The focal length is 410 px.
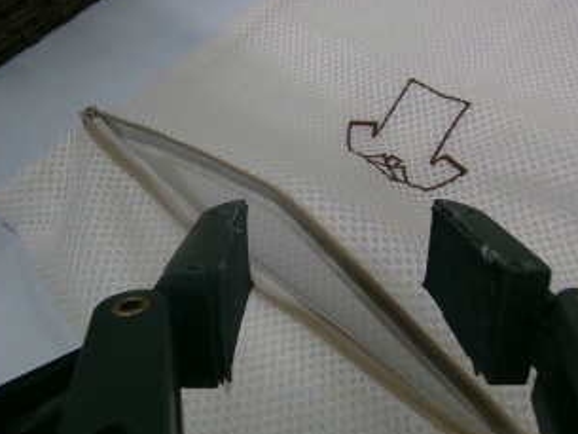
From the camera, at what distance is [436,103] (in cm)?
20.4

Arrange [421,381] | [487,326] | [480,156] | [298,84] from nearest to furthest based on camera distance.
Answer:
[487,326], [421,381], [480,156], [298,84]

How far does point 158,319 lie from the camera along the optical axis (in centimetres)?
6.8

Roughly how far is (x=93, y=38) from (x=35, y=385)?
272mm

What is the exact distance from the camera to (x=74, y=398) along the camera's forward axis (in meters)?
0.054

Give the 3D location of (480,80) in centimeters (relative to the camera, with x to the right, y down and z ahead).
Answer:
(9.9, -7.1, 20.7)

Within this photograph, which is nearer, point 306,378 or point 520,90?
point 306,378

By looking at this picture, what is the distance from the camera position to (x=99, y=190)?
18.7 centimetres

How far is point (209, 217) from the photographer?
97 mm

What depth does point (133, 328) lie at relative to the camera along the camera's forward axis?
0.066 meters

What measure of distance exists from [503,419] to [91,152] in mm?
194

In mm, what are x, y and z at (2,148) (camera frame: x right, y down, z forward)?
(-161, -39, 242)

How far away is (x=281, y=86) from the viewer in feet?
0.745

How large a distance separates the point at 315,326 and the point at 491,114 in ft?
0.437

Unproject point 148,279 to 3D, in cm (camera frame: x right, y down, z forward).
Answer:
(-5.7, 2.6, 17.1)

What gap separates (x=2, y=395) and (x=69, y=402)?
2.0 cm

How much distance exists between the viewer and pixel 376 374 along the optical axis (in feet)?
0.469

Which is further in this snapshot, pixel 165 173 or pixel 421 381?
pixel 165 173

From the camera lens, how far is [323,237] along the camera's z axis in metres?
0.158

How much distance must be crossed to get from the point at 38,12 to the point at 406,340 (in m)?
0.302

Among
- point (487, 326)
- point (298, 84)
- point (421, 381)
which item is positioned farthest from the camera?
point (298, 84)

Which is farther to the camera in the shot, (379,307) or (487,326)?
(379,307)

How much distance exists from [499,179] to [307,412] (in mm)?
127
